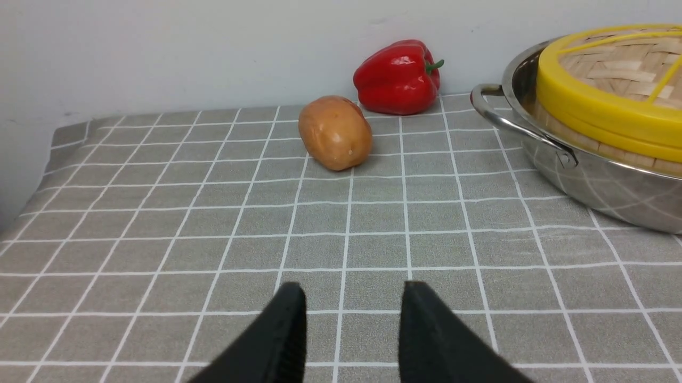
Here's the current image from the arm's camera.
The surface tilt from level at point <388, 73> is 81 deg.
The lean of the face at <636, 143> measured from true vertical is 3 deg.
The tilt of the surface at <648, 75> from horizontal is 17 deg.
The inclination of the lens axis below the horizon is 36 deg.
